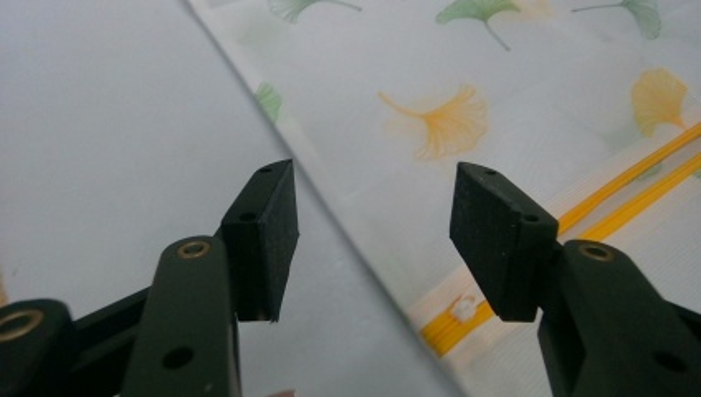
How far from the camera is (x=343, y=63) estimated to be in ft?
0.685

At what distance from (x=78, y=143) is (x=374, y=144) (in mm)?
147

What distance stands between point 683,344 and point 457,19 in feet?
0.753

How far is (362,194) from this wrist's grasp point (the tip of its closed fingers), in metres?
0.061

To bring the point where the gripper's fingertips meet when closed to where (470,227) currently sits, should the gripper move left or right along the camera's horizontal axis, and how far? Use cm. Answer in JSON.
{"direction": "right", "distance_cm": 2.9}

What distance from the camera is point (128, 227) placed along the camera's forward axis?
157 millimetres

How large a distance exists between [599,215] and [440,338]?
0.327ft

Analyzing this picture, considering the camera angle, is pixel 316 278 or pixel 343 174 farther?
pixel 343 174

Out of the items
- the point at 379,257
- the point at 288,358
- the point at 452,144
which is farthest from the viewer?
the point at 452,144

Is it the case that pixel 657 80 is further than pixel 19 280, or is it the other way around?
pixel 657 80

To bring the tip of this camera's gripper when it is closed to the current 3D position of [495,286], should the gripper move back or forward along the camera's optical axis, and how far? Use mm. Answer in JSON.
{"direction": "back", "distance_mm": 21}

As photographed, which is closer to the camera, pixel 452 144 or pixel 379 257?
pixel 379 257

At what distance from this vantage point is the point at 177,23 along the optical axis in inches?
8.83

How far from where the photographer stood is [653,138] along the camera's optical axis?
19.2 cm

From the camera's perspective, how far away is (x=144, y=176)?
0.170m

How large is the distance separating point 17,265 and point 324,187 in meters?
0.131

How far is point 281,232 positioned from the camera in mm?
93

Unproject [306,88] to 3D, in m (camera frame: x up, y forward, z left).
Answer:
(0.061, 0.198, 0.024)

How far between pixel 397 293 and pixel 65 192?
0.156m

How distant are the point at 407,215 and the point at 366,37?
12.3 centimetres

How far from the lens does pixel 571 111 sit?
19.9cm

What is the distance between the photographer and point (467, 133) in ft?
0.618

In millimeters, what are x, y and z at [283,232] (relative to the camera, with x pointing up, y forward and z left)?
(-9, 95, 18)

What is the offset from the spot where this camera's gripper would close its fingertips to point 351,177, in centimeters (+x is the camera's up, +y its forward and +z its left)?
(0.5, 6.5, 0.4)

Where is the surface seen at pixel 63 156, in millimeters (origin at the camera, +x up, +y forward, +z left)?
(21, 173, 139)

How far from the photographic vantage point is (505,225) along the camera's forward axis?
0.084 metres

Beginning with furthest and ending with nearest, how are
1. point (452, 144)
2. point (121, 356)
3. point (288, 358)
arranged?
1. point (452, 144)
2. point (288, 358)
3. point (121, 356)
